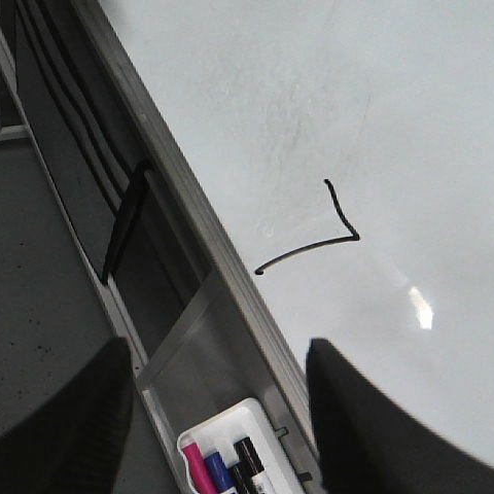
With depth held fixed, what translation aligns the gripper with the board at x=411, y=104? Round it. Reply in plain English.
That's 5 in right and 1 in up.
